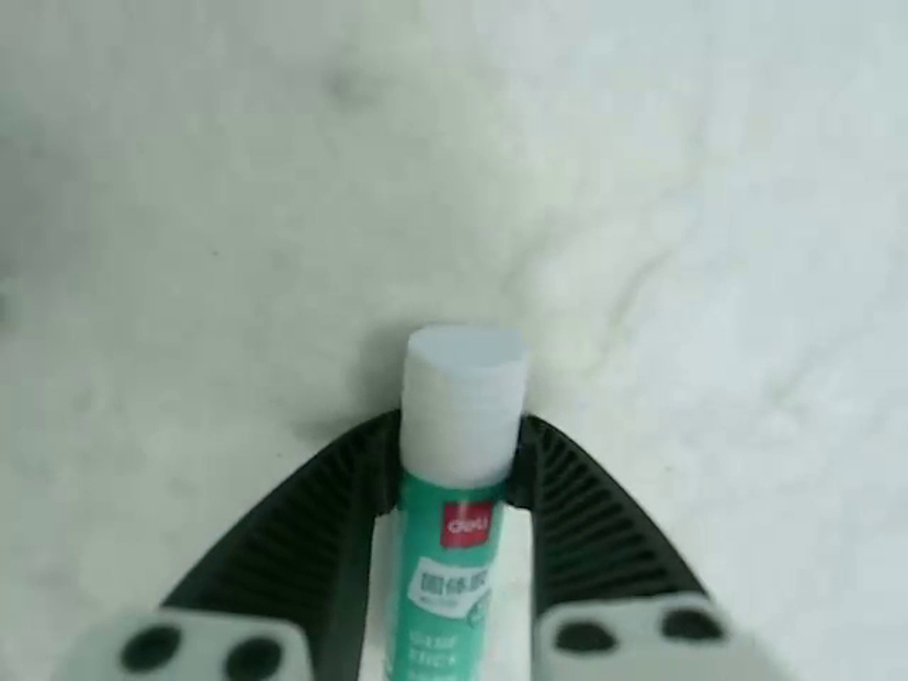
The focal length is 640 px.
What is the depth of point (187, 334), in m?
0.126
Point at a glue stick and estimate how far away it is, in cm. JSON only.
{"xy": [458, 426], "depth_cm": 11.0}
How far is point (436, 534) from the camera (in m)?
0.117
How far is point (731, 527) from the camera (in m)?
0.145
